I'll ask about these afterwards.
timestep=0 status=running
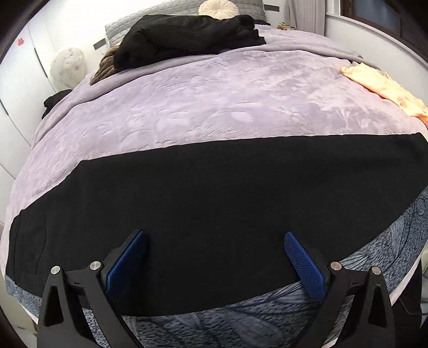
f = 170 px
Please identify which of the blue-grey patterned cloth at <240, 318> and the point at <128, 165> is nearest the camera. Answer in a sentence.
Of the blue-grey patterned cloth at <240, 318> and the point at <128, 165>, the lower depth value goes to the blue-grey patterned cloth at <240, 318>.
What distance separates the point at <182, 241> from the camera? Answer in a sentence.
The point at <182, 241> appears at a camera distance of 0.103 metres.
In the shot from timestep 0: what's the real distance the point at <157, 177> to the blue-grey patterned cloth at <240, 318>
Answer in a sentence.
A straight line from the point at <157, 177> to the blue-grey patterned cloth at <240, 318> would be 0.121 metres long.
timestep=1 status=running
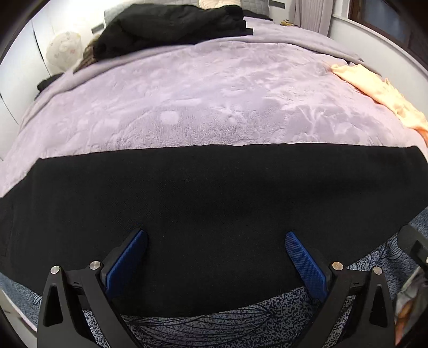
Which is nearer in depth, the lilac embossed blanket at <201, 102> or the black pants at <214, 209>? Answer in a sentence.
Looking at the lilac embossed blanket at <201, 102> and the black pants at <214, 209>, what sits nearer the lens is the black pants.
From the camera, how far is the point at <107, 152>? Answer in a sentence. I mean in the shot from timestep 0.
The depth at the point at <107, 152> is 0.177 metres.
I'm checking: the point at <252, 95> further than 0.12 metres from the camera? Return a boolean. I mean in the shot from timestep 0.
True
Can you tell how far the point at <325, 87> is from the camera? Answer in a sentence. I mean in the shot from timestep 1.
The point at <325, 87> appears at a camera distance of 0.191 metres.
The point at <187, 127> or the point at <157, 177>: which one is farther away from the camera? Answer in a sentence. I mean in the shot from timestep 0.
From the camera's viewpoint, the farther of the point at <187, 127> and the point at <157, 177> is the point at <187, 127>.
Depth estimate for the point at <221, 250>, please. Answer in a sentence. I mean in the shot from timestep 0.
The photo places the point at <221, 250> at a depth of 0.098 metres.
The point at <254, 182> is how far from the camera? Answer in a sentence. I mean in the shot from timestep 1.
The point at <254, 182> appears at a camera distance of 0.108 metres.
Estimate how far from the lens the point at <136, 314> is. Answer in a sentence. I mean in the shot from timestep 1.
The point at <136, 314> is at a depth of 0.074 metres.
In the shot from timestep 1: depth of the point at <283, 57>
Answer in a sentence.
The distance from the camera to the point at <283, 57> is 0.257 metres.
